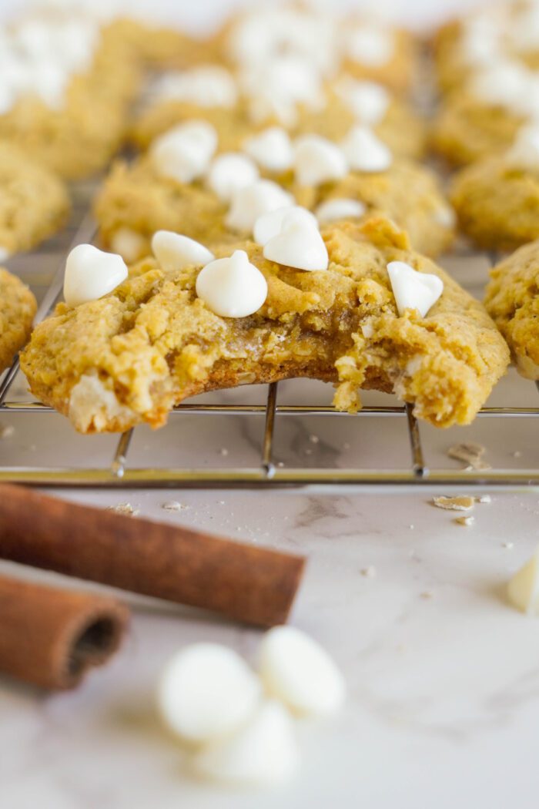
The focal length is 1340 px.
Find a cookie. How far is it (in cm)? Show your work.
Location: (272, 340)
Endpoints: (21, 357), (494, 328)
Size in the image = sqrt((494 - 21)**2 + (357 - 328)**2) = 474 px
Real size ~ 6.7 cm
Distance = focal length * real size / size in the image = 1340 * 6.7 / 474 = 18.9 cm
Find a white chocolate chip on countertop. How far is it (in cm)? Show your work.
Location: (207, 693)
Endpoints: (161, 713), (252, 672)
Size in the image = sqrt((252 - 161)**2 + (713 - 672)**2) = 100 px
Real size ~ 1.1 cm
Distance = focal length * real size / size in the image = 1340 * 1.1 / 100 = 14.7 cm
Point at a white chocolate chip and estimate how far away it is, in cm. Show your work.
Location: (254, 750)
Endpoints: (200, 774), (293, 731)
Size in the image = sqrt((293 - 200)**2 + (774 - 731)**2) = 102 px
Real size ~ 1.1 cm
Distance = focal length * real size / size in the image = 1340 * 1.1 / 102 = 14.5 cm
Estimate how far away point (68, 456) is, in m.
0.204
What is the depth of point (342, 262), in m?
0.200
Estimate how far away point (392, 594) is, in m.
0.173
